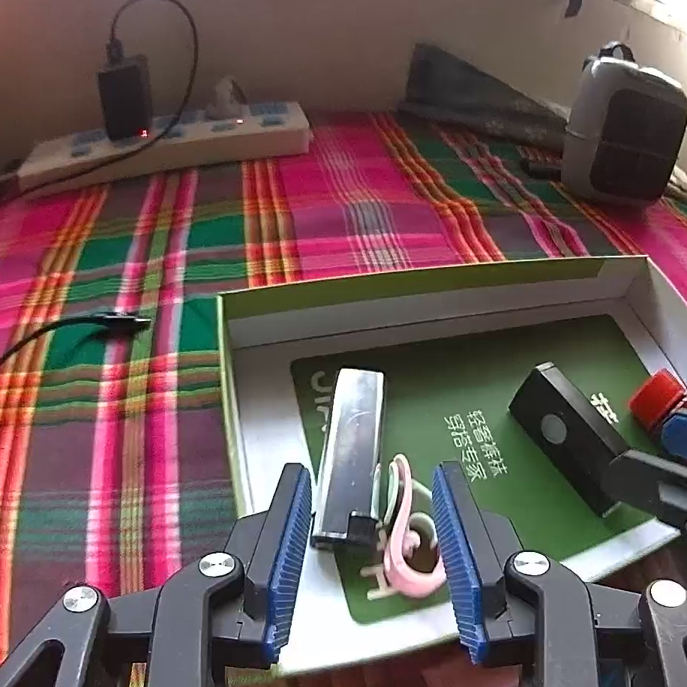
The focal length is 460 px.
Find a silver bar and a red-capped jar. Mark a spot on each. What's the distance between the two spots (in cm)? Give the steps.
Silver bar: at (351, 448), depth ≈ 16.9 cm
Red-capped jar: at (662, 395), depth ≈ 17.9 cm
Gap across the image ≈ 14.0 cm
Depth gap = 17.9 - 16.9 = 1.0 cm
Distance = √(gap across the image² + depth gap²) = √(14.0² + 1.0²) = 14.0 cm
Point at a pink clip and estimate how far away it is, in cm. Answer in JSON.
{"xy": [407, 541], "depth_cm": 14.1}
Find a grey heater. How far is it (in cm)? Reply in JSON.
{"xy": [625, 136], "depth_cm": 30.8}
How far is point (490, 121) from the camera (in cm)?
43.0
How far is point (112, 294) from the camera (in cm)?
22.9
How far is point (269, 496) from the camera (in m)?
0.164
